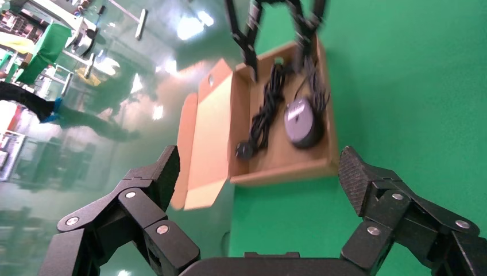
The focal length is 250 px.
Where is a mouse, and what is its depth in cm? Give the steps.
Pixel: (303, 123)
Opposite edges: (288, 104), (315, 144)
Size in the image = sqrt((315 - 288)^2 + (144 - 104)^2) = 48 px
True size: about 7.9 cm
Depth = focal length * true size / size in the image = 250 * 7.9 / 48 = 41.1 cm
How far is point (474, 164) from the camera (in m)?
0.29
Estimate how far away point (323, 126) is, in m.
0.40
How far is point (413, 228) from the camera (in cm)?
9.7
